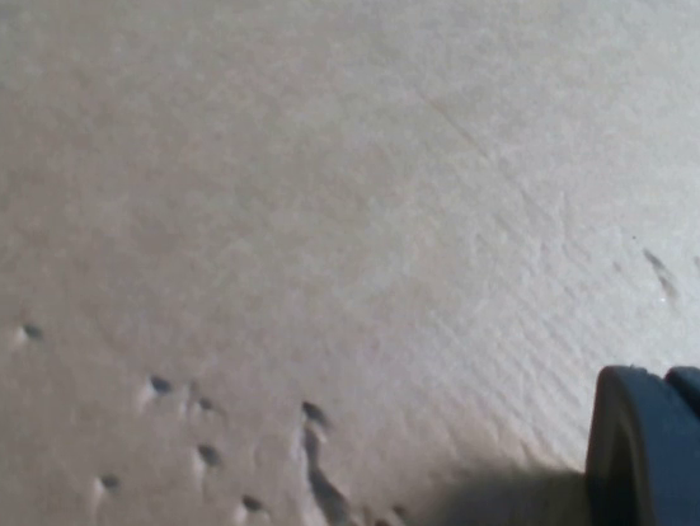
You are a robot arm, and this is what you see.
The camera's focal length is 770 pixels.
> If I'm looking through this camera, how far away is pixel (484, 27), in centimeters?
19.2 centimeters.
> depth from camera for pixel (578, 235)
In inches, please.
6.4 inches.
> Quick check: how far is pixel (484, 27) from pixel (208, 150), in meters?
0.091 meters.
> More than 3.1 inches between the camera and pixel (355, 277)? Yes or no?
Yes.
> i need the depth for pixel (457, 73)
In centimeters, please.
17.7 centimeters.
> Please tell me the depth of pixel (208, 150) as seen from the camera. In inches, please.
5.3 inches.
